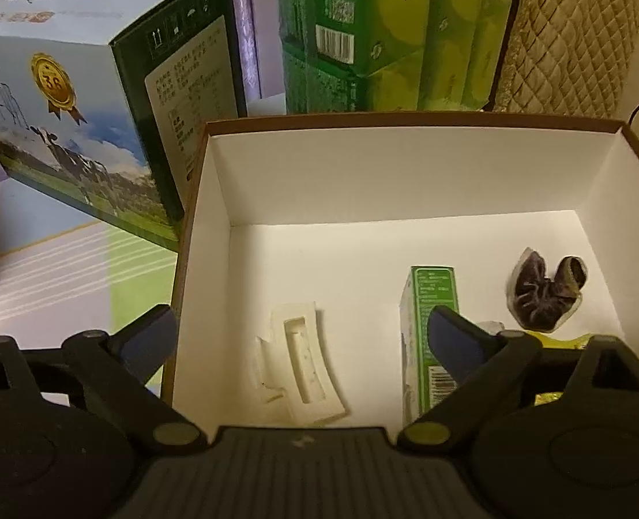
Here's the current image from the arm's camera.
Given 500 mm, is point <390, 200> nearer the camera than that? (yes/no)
yes
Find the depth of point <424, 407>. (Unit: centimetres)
Roughly 22.9 cm.
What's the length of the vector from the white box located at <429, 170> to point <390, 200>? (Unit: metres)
Around 0.044 m, point to point.
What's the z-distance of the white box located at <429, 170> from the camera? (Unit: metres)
I'd estimate 0.320 m.
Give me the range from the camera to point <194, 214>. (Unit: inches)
Its depth is about 9.5 in.
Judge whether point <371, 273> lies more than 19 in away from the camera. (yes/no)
no
